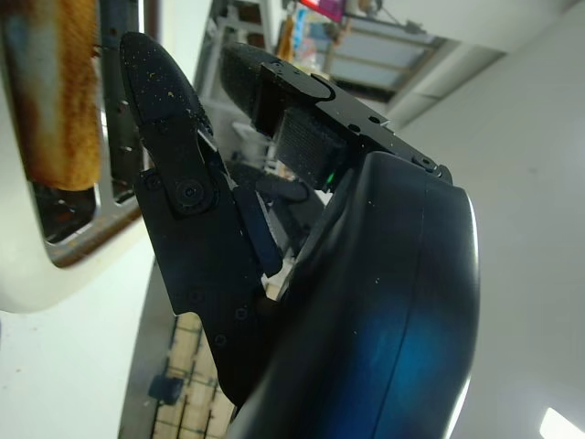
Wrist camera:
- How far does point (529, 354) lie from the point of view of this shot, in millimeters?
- 1897 millimeters
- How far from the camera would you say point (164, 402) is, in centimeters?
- 257.2 centimeters
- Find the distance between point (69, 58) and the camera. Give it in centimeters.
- 8.9 centimeters
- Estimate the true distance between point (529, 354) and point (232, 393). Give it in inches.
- 106.9 inches
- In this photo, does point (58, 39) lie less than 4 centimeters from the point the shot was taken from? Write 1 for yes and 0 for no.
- 0
